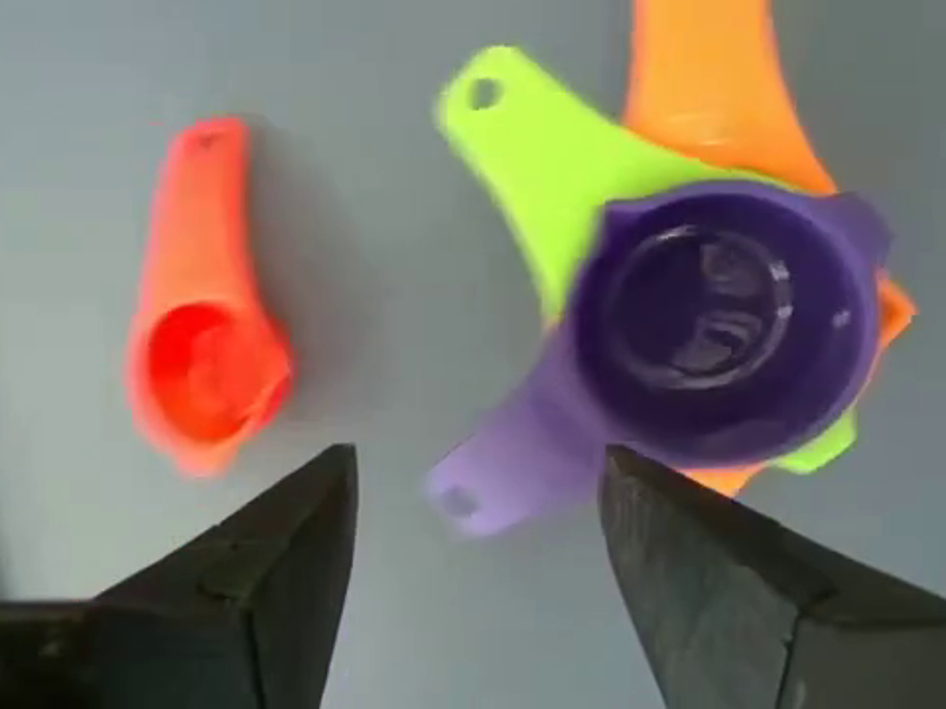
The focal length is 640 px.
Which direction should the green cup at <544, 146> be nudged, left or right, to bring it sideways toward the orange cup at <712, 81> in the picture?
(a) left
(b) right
b
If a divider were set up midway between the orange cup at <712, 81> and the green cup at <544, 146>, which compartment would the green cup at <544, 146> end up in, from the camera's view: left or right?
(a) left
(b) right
a
